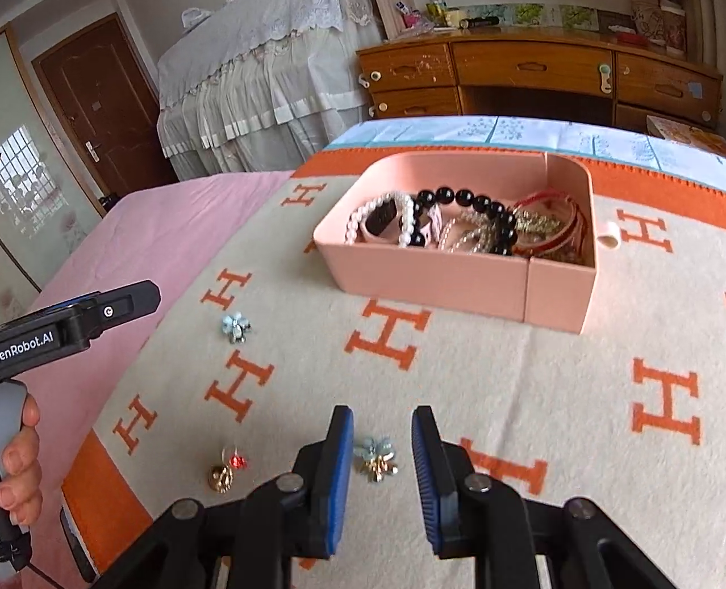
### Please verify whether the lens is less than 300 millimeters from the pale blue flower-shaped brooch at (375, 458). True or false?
true

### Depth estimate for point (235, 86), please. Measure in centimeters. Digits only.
128.7

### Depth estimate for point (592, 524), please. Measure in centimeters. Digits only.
4.9

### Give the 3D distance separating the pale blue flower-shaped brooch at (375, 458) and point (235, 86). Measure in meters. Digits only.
1.635

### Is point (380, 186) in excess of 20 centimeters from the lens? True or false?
true

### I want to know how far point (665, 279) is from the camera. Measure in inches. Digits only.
6.7

